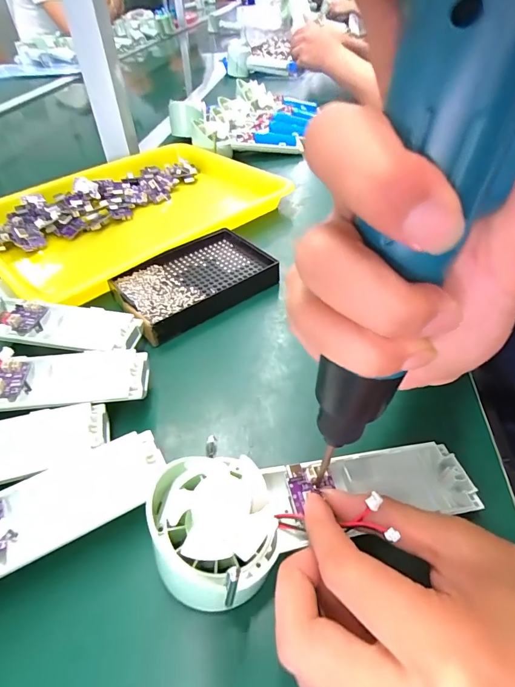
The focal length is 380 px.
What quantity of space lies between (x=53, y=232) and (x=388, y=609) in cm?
46.7

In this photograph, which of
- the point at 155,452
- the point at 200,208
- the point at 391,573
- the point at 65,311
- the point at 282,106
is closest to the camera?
the point at 391,573

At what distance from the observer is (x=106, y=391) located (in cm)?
24.9

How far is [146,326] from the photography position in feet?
0.994

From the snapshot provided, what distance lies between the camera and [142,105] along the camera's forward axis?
86.10 inches

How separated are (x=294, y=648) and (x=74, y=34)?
728 millimetres

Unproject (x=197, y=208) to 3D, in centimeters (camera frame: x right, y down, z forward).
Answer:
(-8.0, -18.1, 50.6)

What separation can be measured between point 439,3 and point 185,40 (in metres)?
2.152

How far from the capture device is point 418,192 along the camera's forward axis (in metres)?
0.088

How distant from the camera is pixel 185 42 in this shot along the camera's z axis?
173.9 cm

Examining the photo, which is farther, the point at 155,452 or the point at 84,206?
the point at 84,206

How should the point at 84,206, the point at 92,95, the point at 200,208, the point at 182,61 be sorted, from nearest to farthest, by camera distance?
the point at 84,206 → the point at 200,208 → the point at 92,95 → the point at 182,61

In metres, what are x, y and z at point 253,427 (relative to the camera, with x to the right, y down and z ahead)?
(-0.003, 0.057, 0.259)

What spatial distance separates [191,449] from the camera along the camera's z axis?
0.246m

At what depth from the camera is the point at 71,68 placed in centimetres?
116.6

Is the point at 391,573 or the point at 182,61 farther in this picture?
the point at 182,61

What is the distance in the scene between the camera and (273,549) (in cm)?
17.8

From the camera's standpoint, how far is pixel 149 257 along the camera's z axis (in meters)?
0.357

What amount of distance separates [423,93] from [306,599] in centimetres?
17.4

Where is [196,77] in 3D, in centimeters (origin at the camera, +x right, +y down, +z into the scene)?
(-30.4, -133.0, 189.2)

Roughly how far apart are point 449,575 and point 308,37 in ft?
3.287

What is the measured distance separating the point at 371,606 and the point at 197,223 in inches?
18.30

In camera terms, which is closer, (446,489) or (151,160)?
(446,489)
